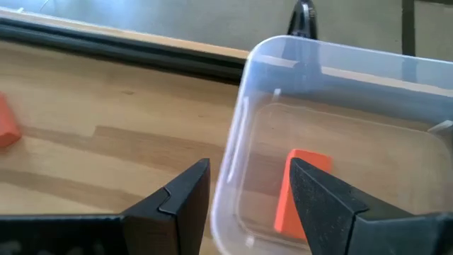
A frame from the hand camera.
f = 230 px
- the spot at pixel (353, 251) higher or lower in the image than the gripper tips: lower
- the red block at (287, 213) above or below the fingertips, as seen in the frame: below
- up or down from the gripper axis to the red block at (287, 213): down
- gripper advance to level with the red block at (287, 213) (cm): 3.3
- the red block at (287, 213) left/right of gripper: right
